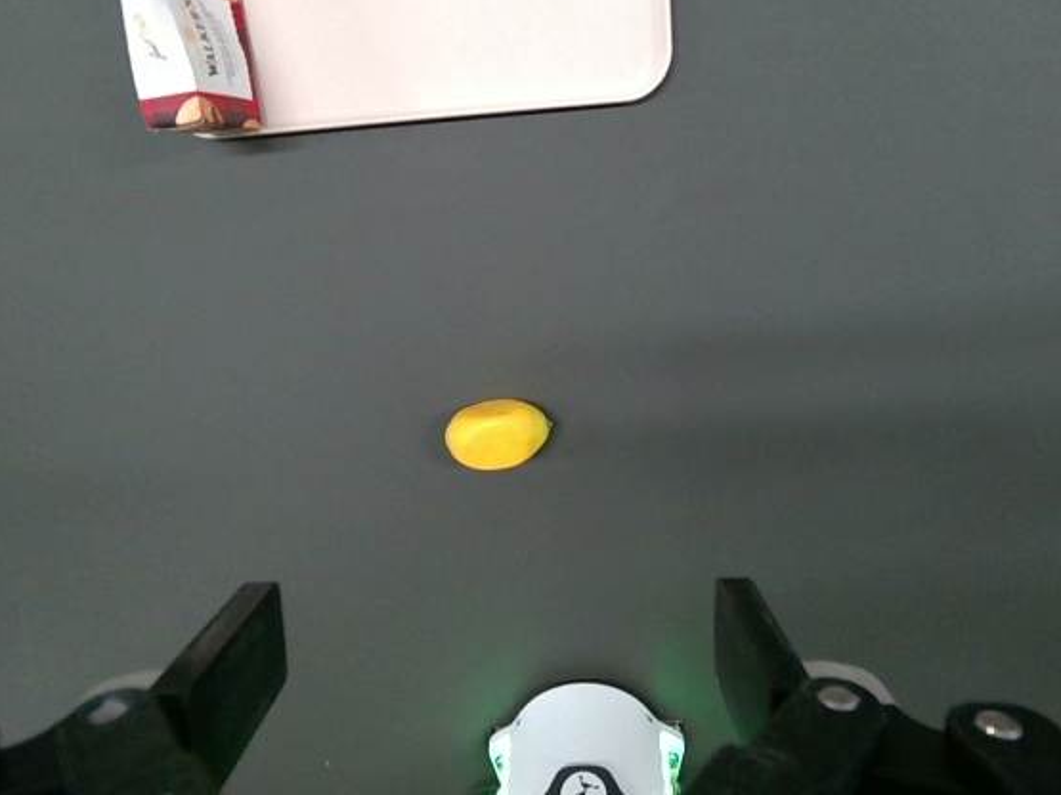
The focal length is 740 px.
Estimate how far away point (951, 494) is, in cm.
62.5
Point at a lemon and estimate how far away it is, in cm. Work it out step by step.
Position in the image: (498, 434)
Edges: (445, 445), (550, 424)
Span in the image = √((550 − 445)² + (445 − 424)²) = 107 px
True span ≈ 8.6 cm
Distance from the camera = focal length × true span / span in the image = 740 × 8.6 / 107 = 59.5 cm
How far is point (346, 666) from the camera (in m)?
0.709
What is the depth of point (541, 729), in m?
0.669
